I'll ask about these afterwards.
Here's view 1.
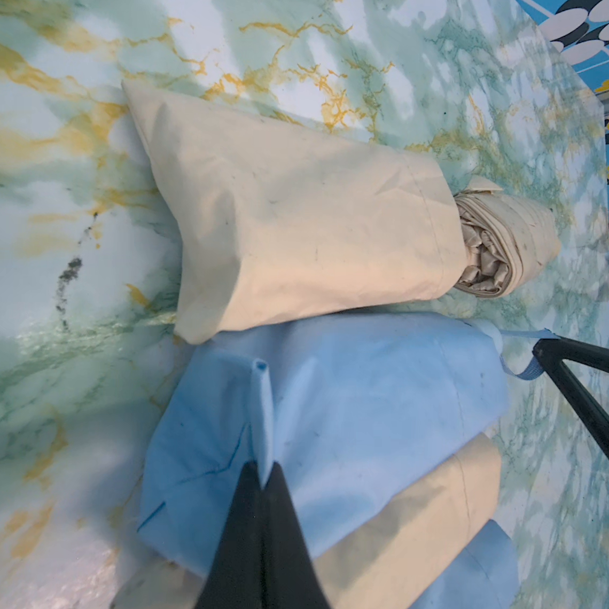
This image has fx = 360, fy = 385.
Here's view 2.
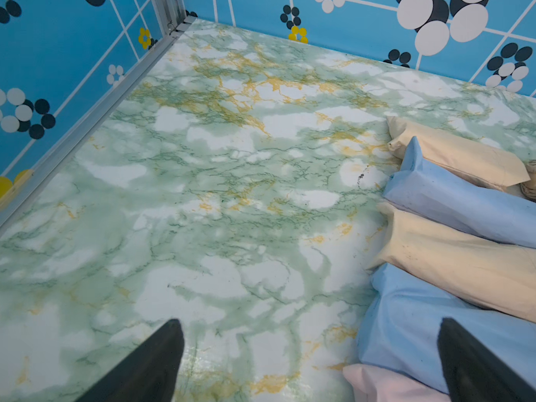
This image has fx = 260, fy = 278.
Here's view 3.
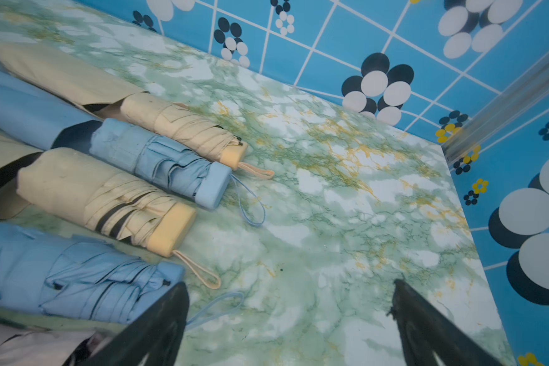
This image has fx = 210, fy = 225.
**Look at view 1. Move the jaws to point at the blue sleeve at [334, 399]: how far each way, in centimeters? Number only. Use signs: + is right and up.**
[2.6, 0.5]

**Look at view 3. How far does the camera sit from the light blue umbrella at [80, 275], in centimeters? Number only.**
16.9

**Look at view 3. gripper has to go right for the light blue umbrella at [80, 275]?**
Nope

